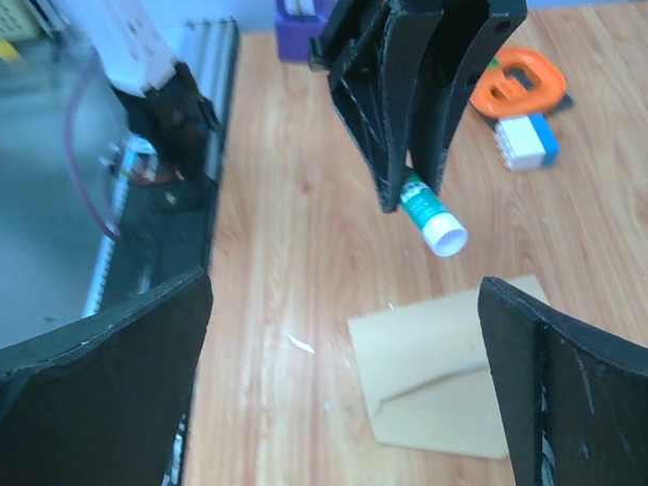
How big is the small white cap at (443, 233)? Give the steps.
Physical size ≈ 2.3 cm
Edges: (431, 218), (458, 251)
Size in pixels = √((458 - 431)² + (251 - 218)²) = 43 px
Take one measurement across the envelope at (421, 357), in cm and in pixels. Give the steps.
Physical size ≈ 14.7 cm
Edges: (412, 305), (440, 451)
Size in pixels = √((440 - 412)² + (451 - 305)²) = 149 px
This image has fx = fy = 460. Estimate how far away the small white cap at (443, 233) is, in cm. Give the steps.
Depth = focal length × physical size / size in pixels = 460 × 2.3 / 43 = 24.6 cm
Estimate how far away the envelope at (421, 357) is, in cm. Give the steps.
Depth = focal length × physical size / size in pixels = 460 × 14.7 / 149 = 45.4 cm
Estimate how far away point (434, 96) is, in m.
0.23
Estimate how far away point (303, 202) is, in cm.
59.0
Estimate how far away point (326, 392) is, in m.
0.46
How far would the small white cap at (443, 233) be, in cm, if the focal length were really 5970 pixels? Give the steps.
Depth = focal length × physical size / size in pixels = 5970 × 2.3 / 43 = 319.3 cm
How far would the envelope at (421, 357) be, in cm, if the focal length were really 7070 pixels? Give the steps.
Depth = focal length × physical size / size in pixels = 7070 × 14.7 / 149 = 697.5 cm
